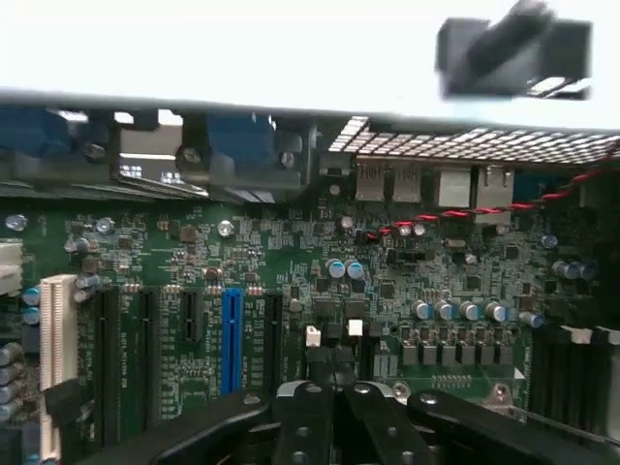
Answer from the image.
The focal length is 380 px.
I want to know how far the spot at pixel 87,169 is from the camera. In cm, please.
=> 8.1 centimeters.
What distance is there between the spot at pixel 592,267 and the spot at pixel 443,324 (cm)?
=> 8.5 centimeters.
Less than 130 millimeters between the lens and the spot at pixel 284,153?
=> Yes.
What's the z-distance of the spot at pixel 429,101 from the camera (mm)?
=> 44 millimeters.
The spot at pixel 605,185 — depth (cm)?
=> 18.0 centimeters.
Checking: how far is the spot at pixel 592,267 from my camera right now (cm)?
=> 20.1 centimeters.
